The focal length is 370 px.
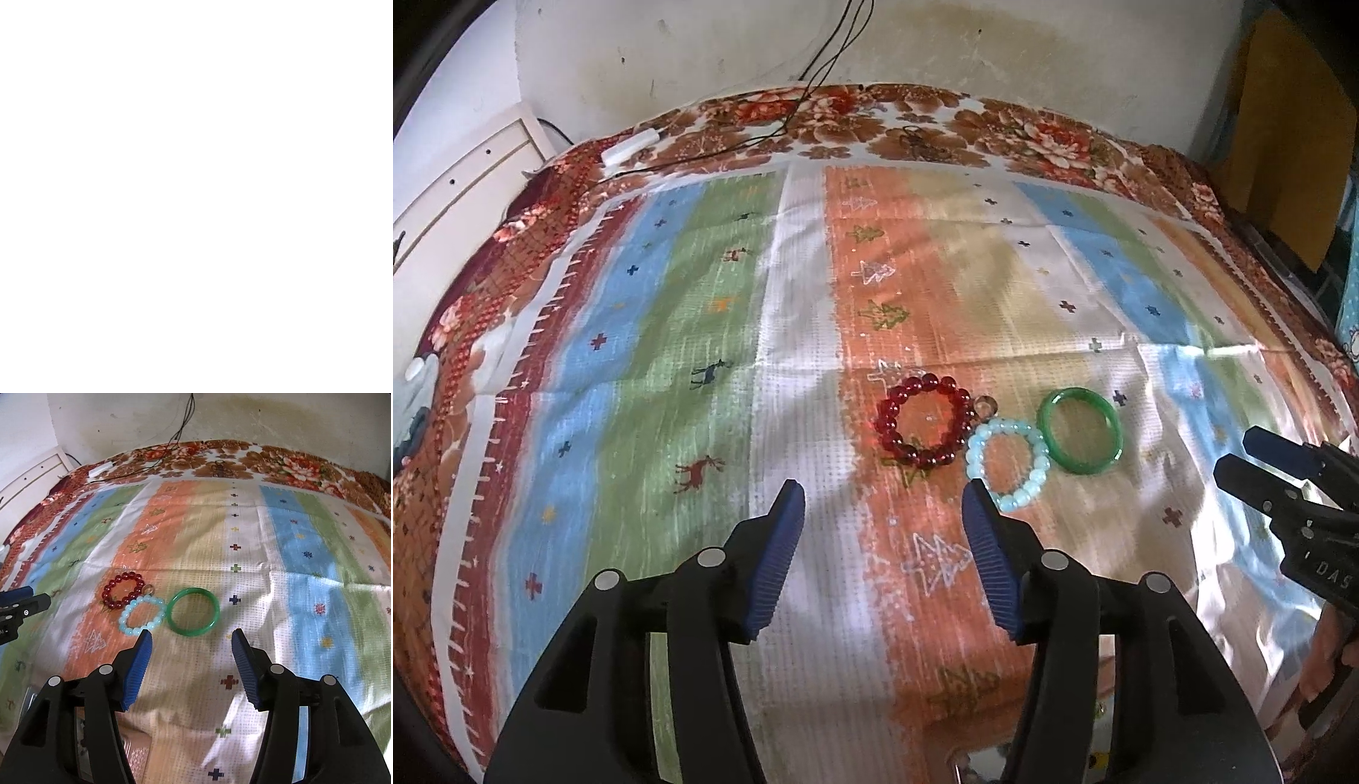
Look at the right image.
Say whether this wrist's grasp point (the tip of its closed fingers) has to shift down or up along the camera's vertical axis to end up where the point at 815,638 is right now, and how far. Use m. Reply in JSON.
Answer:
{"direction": "down", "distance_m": 0.092}

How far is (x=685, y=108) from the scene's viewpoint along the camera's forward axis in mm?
595

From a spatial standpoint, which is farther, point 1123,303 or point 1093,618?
point 1123,303

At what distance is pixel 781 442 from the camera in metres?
0.235

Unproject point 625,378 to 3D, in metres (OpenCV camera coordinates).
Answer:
(-0.210, -0.016, 0.251)

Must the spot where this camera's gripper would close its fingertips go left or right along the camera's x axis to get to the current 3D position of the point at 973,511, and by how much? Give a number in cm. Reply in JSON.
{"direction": "right", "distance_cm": 2.8}

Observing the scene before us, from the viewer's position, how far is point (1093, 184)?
61.2 cm

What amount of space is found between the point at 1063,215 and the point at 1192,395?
34.4 cm

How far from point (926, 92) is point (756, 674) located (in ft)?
3.307

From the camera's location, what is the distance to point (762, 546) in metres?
0.084

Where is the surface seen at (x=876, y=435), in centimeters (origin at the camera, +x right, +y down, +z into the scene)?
(-0.4, 2.5, 24.6)

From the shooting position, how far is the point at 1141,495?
0.740 ft

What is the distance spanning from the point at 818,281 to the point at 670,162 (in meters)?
0.517

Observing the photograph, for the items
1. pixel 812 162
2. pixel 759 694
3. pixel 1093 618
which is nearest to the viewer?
pixel 1093 618

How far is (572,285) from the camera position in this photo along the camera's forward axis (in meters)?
0.319

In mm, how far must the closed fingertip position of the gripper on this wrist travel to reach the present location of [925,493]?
100

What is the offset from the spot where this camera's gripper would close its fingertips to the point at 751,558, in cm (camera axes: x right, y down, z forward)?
(-3.1, 0.3, -5.2)

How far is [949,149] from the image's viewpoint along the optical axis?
58.6cm

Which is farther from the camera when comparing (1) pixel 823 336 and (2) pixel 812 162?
(2) pixel 812 162

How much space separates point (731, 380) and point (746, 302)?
88mm

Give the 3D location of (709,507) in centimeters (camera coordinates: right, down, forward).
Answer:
(-10.5, 6.6, 20.2)

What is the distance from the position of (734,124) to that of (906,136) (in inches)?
14.62

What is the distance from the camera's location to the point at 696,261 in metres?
0.342

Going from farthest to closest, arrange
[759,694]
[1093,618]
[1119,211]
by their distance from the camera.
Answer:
[1119,211] → [759,694] → [1093,618]

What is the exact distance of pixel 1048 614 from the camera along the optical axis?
6.1 cm

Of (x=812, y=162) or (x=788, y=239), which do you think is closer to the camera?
(x=788, y=239)

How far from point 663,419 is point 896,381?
0.569 ft
